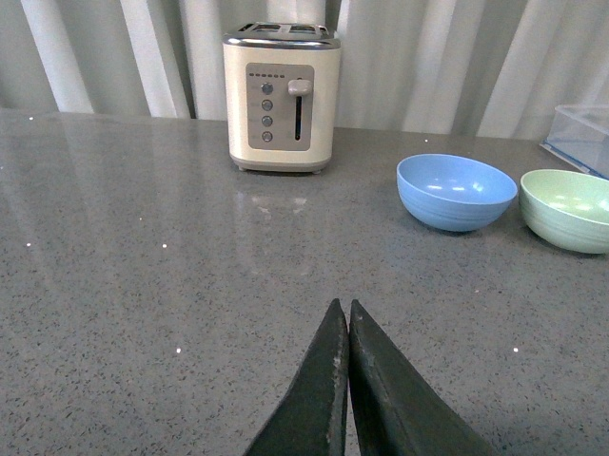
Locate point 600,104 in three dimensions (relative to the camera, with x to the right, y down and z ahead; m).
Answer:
(0.556, -0.243, 0.705)

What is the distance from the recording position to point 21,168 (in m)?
0.543

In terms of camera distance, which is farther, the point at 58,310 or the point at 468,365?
the point at 58,310

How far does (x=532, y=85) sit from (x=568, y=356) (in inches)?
23.69

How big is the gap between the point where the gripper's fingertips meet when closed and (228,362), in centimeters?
19.8

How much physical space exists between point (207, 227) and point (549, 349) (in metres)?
0.345

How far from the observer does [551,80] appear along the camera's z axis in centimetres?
70.7

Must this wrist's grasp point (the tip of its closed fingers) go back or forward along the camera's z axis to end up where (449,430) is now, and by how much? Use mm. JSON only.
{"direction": "back", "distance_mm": 42}

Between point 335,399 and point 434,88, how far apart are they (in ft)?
2.470

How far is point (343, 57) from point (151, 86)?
379 mm

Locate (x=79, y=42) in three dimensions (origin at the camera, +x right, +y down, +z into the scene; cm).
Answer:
(-42.7, -36.4, 71.5)

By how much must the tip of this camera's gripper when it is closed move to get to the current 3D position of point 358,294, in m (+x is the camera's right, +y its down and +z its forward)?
(0.040, 0.034, 0.242)

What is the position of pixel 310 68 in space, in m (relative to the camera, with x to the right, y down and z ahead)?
(0.008, -0.201, 0.461)

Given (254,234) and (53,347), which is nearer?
(53,347)

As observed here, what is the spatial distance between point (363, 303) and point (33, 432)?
0.812ft

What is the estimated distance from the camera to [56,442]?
0.727 ft

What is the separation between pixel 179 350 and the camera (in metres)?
0.282

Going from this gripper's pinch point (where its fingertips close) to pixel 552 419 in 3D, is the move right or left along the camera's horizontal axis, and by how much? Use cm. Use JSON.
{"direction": "right", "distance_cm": 15.4}

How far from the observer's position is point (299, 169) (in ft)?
1.766

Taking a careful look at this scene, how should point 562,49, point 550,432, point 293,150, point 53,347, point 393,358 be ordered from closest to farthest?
point 393,358 < point 550,432 < point 53,347 < point 293,150 < point 562,49

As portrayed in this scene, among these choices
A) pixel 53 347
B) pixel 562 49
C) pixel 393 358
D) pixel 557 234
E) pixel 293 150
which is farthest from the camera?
pixel 562 49

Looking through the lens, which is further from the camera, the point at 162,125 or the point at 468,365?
the point at 162,125

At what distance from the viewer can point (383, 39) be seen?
0.681 meters

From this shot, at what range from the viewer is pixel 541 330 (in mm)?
317

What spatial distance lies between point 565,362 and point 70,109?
0.907 m

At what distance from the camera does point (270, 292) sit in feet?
1.119

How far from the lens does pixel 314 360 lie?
7.5 cm
